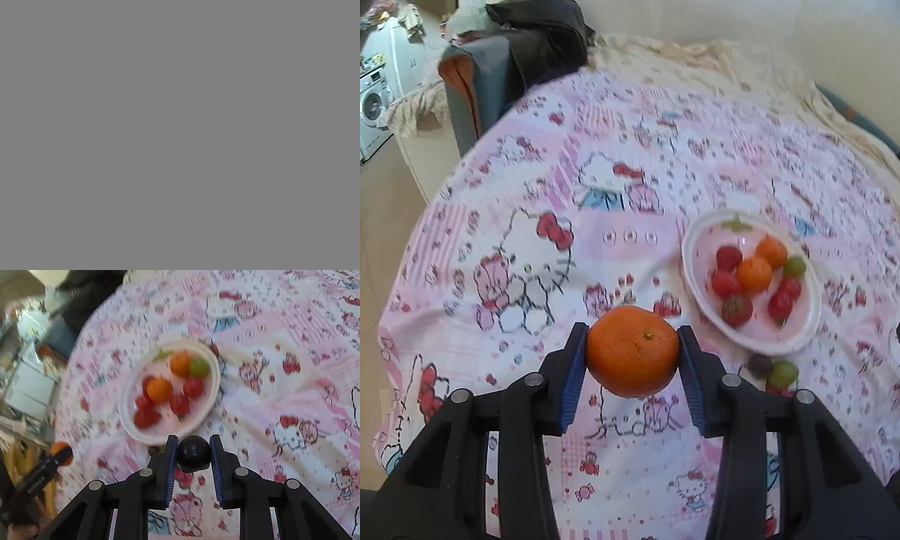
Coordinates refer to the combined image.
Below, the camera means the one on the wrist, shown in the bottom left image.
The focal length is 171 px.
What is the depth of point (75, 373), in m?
0.436
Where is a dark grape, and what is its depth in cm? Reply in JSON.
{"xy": [194, 456], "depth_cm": 10.3}
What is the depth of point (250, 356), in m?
0.239
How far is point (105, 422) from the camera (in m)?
0.340
